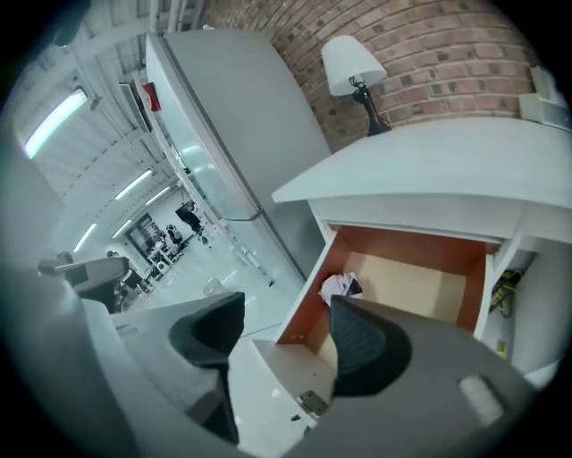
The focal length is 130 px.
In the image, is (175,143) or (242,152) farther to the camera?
(175,143)

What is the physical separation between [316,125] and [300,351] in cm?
84.7

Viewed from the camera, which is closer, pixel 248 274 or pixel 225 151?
pixel 225 151

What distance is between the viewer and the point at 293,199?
199mm

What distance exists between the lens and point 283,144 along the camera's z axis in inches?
17.88

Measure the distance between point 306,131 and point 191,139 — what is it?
0.450 m

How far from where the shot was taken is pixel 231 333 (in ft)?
0.221

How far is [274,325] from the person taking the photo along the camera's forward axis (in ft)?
2.709

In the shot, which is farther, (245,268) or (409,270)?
(245,268)

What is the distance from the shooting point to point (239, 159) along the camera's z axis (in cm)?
35.8

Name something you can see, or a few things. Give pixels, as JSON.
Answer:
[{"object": "white lamp", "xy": [350, 63]}]

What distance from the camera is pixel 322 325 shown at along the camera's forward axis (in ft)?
0.923

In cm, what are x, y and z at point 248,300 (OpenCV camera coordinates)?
(-36.9, 62.1, 110.6)

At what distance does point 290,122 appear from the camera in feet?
1.514

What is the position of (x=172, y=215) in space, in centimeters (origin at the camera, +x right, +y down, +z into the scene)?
(-500.4, -63.3, 468.0)

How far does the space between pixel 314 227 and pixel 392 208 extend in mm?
443

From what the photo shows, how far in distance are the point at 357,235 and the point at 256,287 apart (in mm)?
1137

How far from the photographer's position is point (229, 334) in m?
0.066
